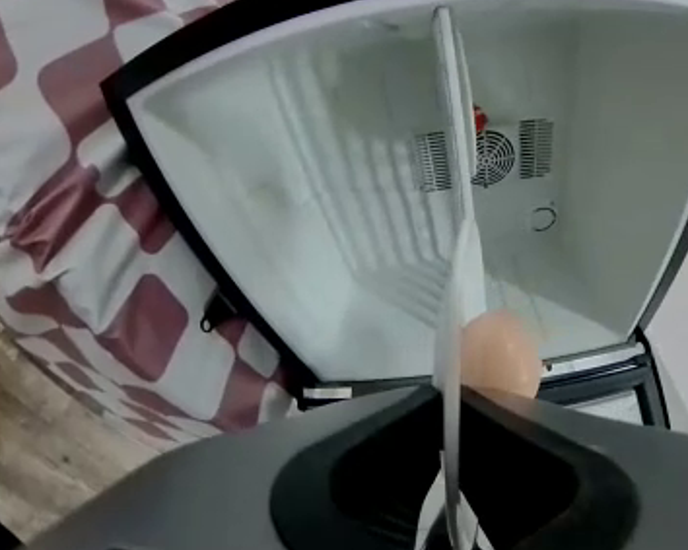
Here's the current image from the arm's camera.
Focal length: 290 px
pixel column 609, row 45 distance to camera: 149 mm
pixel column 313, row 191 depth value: 421 mm
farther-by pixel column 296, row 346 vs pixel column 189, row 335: 76 mm
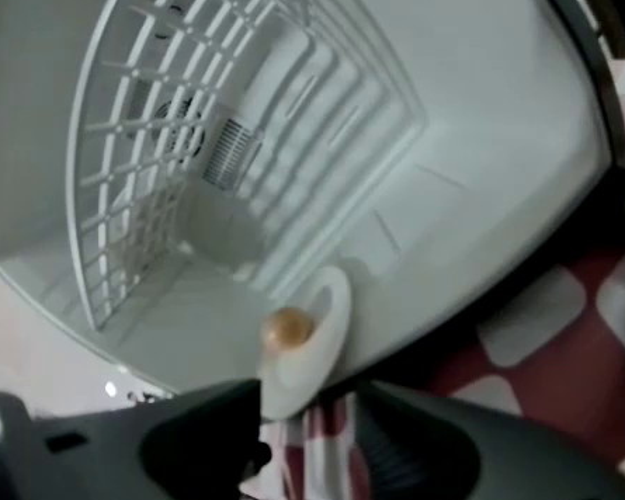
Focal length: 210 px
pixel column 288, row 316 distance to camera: 176 mm
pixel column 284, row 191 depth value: 272 mm
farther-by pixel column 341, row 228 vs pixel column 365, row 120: 53 mm
